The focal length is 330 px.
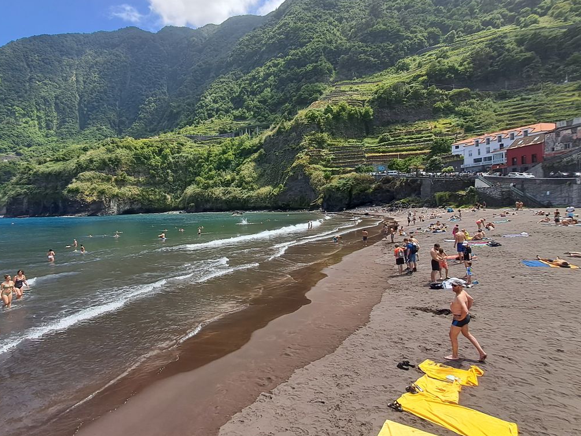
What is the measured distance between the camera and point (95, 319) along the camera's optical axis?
38.7ft

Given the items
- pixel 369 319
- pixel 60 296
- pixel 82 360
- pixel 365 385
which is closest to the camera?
pixel 365 385

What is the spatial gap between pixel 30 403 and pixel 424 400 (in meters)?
7.93

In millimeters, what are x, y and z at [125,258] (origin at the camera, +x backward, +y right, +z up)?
(-25320, -13043, -3161)

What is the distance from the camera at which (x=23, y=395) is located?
7159 mm

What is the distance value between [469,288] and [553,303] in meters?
2.72

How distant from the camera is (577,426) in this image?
5.26m

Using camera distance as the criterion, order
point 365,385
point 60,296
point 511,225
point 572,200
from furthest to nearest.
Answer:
point 572,200 → point 511,225 → point 60,296 → point 365,385

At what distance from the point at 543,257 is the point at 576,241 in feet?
16.3

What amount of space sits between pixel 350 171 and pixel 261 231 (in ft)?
127

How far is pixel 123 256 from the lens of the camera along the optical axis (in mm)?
26155

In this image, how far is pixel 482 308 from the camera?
1089cm

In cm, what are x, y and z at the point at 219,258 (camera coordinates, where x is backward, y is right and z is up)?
(-2423, -526, -293)

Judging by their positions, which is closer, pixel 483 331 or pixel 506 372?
pixel 506 372

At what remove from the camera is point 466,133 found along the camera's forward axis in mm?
76124

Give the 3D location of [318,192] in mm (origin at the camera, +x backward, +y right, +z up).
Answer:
(-75371, 6053, 5880)

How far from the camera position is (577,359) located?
7.24 meters

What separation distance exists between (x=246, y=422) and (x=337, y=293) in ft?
29.3

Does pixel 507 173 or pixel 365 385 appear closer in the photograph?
pixel 365 385

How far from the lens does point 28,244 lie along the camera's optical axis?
3485 centimetres

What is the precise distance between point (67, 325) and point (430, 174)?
191 feet

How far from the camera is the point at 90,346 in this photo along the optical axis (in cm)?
959

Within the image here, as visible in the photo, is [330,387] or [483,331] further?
[483,331]
